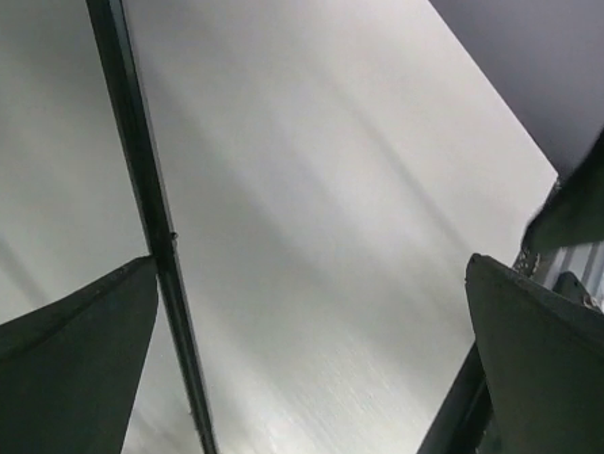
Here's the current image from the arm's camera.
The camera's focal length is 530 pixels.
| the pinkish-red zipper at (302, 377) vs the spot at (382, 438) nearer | No pinkish-red zipper visible. |
